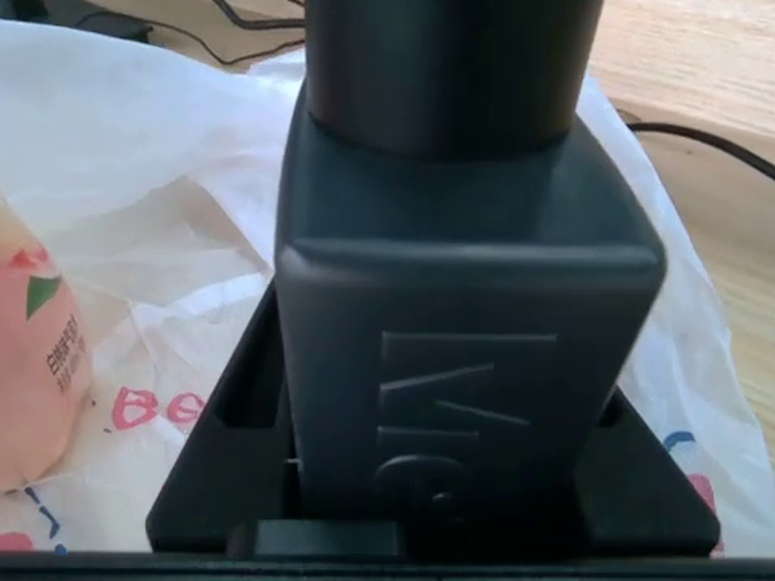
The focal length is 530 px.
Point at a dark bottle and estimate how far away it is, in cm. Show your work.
Location: (470, 257)
Opposite edges: (275, 260), (664, 260)
Apparent span = 664 - 275 = 389 px
Actual span ~ 3.7 cm
Depth = focal length * actual span / apparent span = 530 * 3.7 / 389 = 5.0 cm
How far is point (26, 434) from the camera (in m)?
0.134
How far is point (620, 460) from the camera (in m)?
0.077
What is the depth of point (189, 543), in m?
0.066
